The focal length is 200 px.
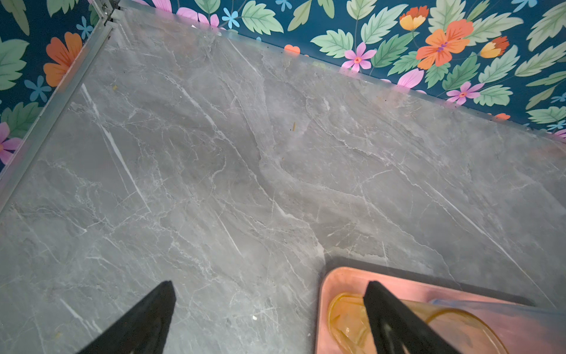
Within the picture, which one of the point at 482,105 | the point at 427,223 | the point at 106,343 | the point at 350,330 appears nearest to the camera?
the point at 106,343

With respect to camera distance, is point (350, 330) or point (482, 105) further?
point (482, 105)

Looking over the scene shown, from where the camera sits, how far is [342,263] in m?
0.28

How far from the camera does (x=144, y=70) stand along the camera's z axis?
30.1cm

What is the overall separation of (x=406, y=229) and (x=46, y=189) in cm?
49.2

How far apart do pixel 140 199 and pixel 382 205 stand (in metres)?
0.35

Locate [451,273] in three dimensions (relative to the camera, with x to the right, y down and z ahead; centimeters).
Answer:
(25.7, 13.8, 31.8)

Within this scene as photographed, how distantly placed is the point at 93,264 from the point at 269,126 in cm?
27.8

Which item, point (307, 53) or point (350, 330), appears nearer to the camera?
point (350, 330)

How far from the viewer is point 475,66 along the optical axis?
401 millimetres

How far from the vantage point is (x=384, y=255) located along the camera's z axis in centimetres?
30.0

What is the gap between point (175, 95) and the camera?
301 millimetres

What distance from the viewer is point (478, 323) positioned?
14.6cm

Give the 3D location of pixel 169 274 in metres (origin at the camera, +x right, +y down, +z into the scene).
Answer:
(-0.136, 0.108, 0.228)

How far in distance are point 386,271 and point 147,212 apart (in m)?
0.33

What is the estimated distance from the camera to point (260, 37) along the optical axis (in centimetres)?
39.4

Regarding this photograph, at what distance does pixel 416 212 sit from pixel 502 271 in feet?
0.53

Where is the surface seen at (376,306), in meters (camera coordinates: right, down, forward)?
(0.039, 0.051, 0.086)

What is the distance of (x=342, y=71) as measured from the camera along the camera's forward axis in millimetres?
410

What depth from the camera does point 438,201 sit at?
35.5 cm

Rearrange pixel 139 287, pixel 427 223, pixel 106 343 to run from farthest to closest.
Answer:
pixel 427 223 → pixel 139 287 → pixel 106 343

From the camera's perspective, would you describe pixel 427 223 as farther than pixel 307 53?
No

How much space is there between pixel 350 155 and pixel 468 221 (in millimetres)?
228
